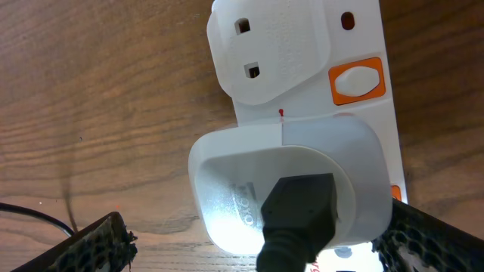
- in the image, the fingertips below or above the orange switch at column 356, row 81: below
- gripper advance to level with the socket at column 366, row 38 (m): 0.03
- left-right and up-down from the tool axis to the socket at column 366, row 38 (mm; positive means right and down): +49, -66
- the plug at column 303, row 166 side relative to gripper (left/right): right
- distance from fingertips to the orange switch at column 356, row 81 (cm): 7
